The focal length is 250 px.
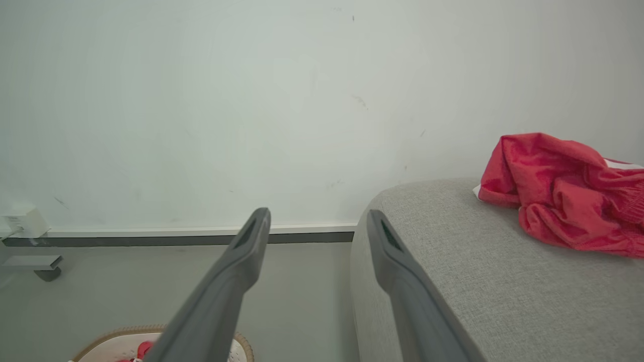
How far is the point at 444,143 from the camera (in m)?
0.623

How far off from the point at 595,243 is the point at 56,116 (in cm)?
103.0

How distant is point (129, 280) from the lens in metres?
0.688

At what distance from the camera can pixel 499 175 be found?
0.286 meters

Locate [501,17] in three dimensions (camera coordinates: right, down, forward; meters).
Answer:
(0.367, -0.372, 0.476)

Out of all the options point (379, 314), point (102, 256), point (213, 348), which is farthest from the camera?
point (102, 256)

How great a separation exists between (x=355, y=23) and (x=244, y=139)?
0.357 m

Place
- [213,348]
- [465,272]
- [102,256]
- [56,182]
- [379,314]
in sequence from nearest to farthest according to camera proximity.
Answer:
[213,348] → [465,272] → [379,314] → [56,182] → [102,256]

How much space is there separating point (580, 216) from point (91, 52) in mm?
871

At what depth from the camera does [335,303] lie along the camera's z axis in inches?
24.15

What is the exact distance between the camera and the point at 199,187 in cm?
69.3

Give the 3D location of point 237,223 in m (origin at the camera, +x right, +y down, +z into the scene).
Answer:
(-0.262, 0.072, 0.762)

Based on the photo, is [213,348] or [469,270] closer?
[213,348]

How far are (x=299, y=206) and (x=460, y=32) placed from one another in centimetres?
55.8

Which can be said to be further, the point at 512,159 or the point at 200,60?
the point at 200,60

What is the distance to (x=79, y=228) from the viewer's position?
771 mm

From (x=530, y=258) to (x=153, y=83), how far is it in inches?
29.32

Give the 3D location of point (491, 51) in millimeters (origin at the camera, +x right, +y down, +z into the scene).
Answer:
(364, -319, 510)

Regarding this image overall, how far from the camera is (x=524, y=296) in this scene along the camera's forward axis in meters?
0.211

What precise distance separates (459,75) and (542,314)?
0.522m

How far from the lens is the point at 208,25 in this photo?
0.492 metres

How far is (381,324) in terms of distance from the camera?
0.905 ft

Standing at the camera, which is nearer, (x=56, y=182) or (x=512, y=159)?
(x=512, y=159)
